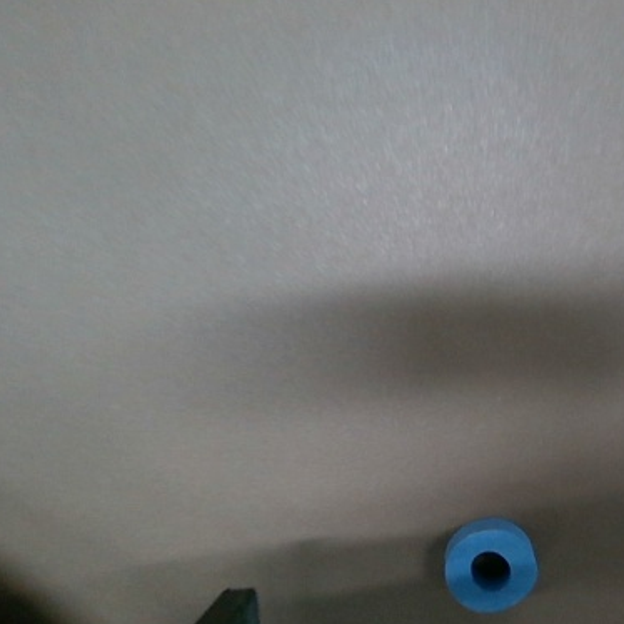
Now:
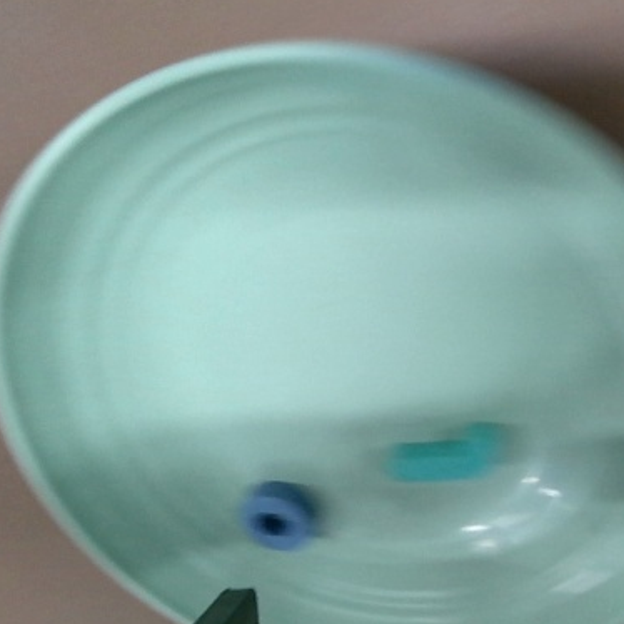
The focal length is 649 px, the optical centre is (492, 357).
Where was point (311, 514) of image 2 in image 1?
out of view
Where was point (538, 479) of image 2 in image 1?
out of view
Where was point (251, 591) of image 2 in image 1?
on the gripper
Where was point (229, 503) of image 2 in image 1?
out of view
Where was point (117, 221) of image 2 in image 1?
out of view
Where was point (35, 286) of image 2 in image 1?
out of view
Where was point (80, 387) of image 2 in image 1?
out of view
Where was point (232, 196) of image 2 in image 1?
out of view
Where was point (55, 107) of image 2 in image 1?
out of view
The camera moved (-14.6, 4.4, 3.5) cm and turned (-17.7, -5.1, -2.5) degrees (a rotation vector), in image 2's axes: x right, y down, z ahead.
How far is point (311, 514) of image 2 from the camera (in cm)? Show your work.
Same point in image 1: out of view, so can't triangulate
Estimated depth ≈ 21.2 cm
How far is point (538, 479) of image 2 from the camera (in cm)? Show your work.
Same point in image 1: out of view, so can't triangulate
Estimated depth ≈ 19.9 cm
